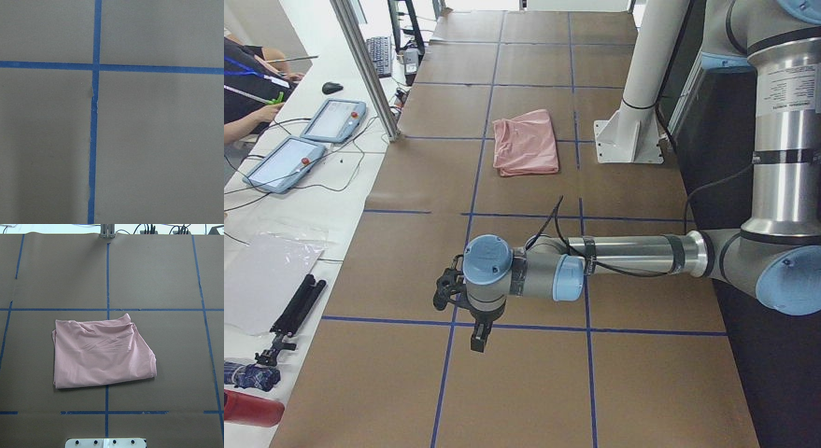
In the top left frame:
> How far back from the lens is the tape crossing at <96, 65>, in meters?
0.328 meters
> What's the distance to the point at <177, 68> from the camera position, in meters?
0.332 meters
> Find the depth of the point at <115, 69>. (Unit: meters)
0.329 meters
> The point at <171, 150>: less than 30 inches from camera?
yes
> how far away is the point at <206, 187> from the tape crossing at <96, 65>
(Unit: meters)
0.255 meters
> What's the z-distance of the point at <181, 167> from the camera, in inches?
13.3 inches
